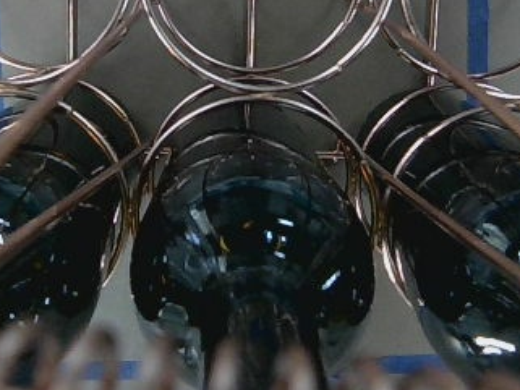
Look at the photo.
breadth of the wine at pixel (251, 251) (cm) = 6.9
